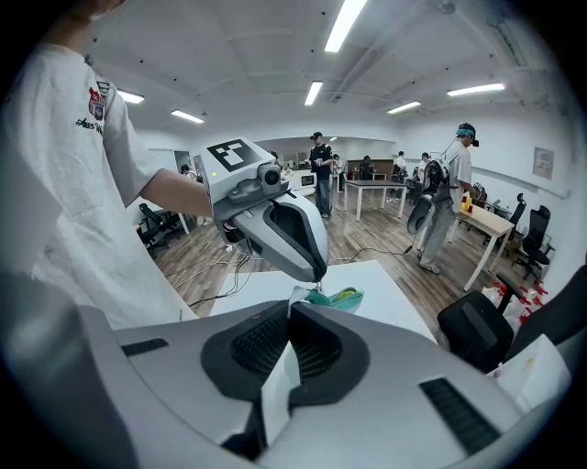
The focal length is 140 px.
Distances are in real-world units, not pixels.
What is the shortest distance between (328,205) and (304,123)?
3.39 metres

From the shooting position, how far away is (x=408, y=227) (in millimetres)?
1374

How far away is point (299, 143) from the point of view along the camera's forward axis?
4673 mm

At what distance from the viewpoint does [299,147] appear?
4.76 m

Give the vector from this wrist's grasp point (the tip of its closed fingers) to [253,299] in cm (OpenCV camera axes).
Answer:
(-11.4, 16.3, 31.6)

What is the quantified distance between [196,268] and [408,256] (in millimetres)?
3099

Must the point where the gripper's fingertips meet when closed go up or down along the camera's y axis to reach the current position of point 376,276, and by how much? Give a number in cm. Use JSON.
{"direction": "down", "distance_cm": 10.5}

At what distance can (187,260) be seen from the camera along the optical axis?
6.830ft

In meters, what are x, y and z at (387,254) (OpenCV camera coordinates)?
(1.358, 0.295, 1.708)

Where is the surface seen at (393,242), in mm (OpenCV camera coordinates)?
(1649, 147, 1941)

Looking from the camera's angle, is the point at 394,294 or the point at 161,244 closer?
the point at 394,294

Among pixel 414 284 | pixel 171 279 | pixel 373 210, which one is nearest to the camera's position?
pixel 414 284

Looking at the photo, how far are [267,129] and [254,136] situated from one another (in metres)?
0.53

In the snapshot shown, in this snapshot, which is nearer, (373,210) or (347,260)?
(347,260)

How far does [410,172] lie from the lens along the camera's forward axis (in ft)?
13.83

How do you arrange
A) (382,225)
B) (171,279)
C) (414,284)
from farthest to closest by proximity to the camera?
(382,225) → (171,279) → (414,284)

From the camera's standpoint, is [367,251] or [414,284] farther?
[367,251]

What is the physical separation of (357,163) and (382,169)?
1371mm

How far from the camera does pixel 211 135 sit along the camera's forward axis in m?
4.07

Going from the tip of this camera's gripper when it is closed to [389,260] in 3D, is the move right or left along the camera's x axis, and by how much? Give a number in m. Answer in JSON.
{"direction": "right", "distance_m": 1.304}

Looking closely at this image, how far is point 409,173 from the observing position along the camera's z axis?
4.28 m

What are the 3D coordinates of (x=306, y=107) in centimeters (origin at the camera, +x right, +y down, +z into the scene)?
(55.2, -430.6, 377.6)

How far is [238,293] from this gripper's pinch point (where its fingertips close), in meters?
0.41

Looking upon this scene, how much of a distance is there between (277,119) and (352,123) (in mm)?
2722

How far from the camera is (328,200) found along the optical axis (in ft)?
10.01

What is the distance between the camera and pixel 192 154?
437.5 cm

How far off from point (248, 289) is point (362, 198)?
4887mm
